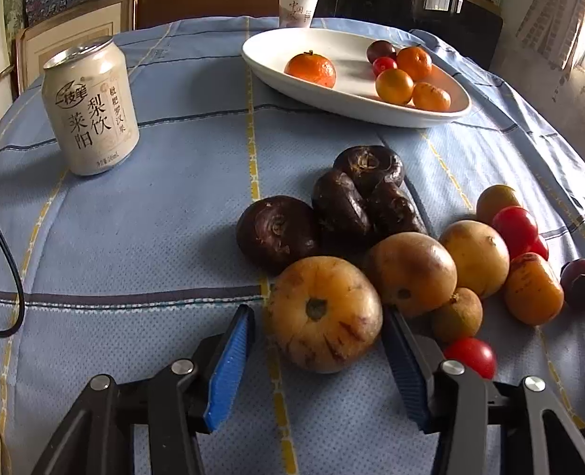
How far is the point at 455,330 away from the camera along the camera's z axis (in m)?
0.113

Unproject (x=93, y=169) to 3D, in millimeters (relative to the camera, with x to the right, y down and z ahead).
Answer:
(-143, -48, 168)

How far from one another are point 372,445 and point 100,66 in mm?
244

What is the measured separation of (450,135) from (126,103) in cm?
29.4

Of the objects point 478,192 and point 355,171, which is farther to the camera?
point 478,192

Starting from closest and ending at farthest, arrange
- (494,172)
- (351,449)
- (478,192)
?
(351,449), (478,192), (494,172)

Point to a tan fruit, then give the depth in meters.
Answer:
(324,314), 0.101 meters

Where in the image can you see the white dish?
(274, 66)

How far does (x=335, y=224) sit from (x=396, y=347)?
0.209 feet

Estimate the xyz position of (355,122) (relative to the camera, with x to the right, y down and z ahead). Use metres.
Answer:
(0.054, -0.101, 0.237)

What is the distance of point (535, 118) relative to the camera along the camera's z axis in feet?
1.116

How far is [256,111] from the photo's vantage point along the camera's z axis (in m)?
0.233

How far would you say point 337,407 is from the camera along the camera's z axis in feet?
0.345

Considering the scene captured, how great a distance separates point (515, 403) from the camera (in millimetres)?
54

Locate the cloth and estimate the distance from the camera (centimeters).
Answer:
(132, 236), 15.0 centimeters

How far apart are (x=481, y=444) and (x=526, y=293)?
115 mm

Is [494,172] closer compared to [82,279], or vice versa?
[82,279]

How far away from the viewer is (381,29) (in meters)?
0.513

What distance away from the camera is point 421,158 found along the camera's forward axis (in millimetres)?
216

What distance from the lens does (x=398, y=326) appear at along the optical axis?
0.099 m
